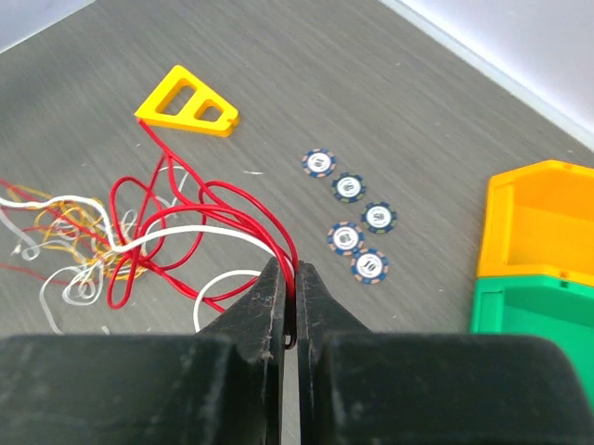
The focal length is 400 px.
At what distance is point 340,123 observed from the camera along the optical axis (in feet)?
1.70

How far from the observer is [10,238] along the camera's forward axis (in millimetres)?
480

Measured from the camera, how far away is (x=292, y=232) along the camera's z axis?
0.46m

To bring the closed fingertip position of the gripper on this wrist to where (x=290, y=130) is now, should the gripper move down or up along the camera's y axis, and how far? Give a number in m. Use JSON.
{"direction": "up", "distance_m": 0.136}

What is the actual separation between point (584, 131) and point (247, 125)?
42.6 cm

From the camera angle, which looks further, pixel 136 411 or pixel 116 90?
pixel 116 90

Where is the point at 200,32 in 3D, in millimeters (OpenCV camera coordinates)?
(-143, -283, 597)

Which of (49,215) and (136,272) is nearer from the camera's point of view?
(136,272)

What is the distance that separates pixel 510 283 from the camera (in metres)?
0.37

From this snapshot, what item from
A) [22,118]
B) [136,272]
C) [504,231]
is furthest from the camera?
[22,118]

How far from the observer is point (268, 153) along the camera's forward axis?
0.51 meters

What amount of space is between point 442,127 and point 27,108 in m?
0.56

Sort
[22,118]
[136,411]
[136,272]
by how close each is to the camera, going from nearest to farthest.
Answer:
[136,411] → [136,272] → [22,118]

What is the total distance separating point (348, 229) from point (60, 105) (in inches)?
17.18

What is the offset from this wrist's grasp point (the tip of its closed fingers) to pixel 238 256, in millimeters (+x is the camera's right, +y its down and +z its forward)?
(-63, 21, 304)

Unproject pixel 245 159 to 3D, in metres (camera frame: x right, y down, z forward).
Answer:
(-0.064, -0.078, 0.503)

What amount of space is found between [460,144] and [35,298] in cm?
53.0

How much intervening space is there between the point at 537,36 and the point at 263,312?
1.811 feet

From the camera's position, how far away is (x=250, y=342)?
75mm

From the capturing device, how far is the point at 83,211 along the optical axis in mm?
484

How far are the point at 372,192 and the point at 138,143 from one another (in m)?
0.31

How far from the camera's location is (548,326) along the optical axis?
1.312ft

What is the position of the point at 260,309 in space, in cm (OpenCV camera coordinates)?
(-0.9, 2.1, 9.6)

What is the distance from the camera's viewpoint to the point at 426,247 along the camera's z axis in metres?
0.44

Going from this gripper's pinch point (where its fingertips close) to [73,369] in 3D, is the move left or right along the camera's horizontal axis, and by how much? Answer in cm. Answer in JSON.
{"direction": "left", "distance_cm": 1.6}

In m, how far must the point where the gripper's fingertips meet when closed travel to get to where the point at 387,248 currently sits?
0.31
